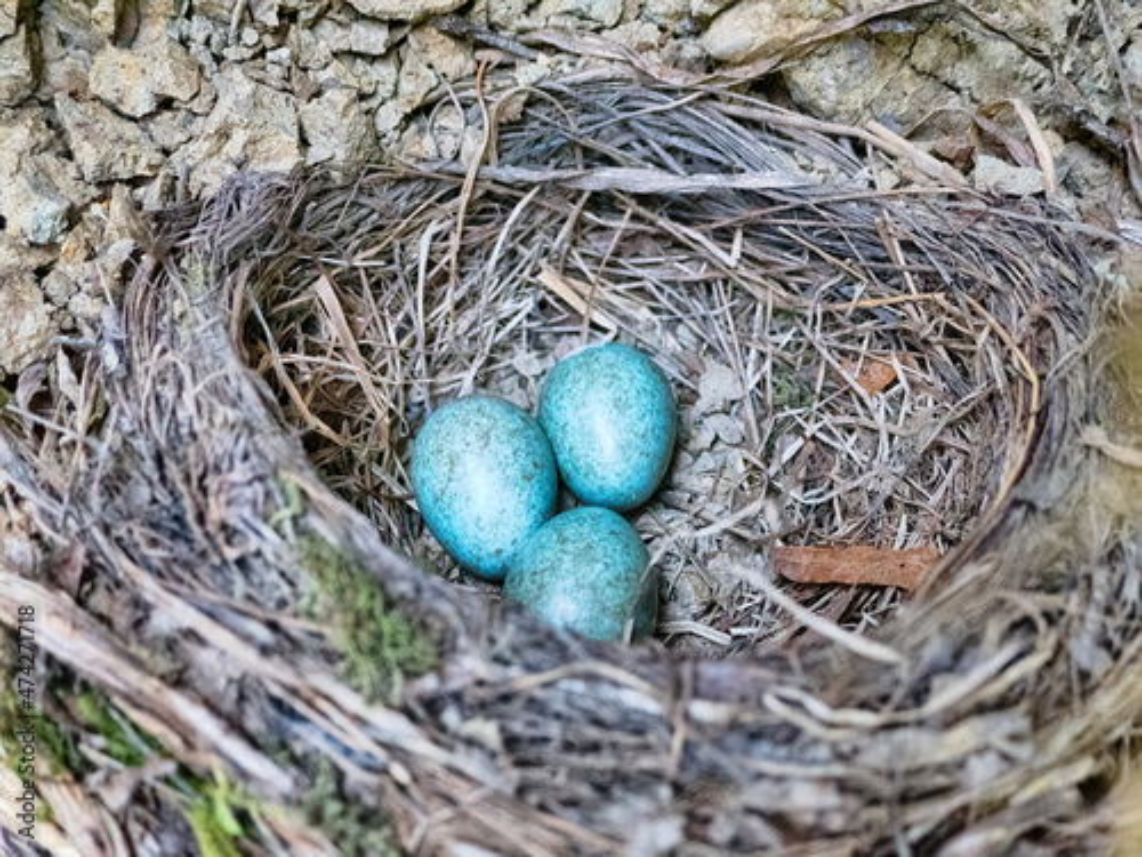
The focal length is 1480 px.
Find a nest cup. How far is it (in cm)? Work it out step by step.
Pixel: (718, 295)
Edges: (259, 268), (1033, 398)
Size in pixels = sqrt((1033 - 259)^2 + (398 - 268)^2) = 785 px
Actual size ≈ 12.9 cm
Depth = focal length * actual size / size in pixels = 1480 * 12.9 / 785 = 24.3 cm
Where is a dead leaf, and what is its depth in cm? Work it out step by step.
Pixel: (855, 565)
Edges: (775, 563), (933, 565)
Size in pixels = sqrt((933 - 775)^2 + (565 - 563)^2) = 158 px
Actual size ≈ 2.4 cm
Depth = focal length * actual size / size in pixels = 1480 * 2.4 / 158 = 22.5 cm
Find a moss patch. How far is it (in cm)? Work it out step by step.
Pixel: (364, 622)
Edges: (302, 535), (403, 682)
Size in pixels = sqrt((403 - 302)^2 + (682 - 535)^2) = 178 px
Actual size ≈ 2.2 cm
Depth = focal length * actual size / size in pixels = 1480 * 2.2 / 178 = 18.3 cm
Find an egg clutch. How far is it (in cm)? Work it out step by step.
Pixel: (521, 487)
Edges: (544, 618), (572, 355)
Size in pixels = sqrt((572 - 544)^2 + (618 - 355)^2) = 264 px
Actual size ≈ 4.0 cm
Depth = focal length * actual size / size in pixels = 1480 * 4.0 / 264 = 22.4 cm
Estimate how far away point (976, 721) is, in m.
0.175
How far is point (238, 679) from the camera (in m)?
0.182
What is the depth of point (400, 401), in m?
0.241
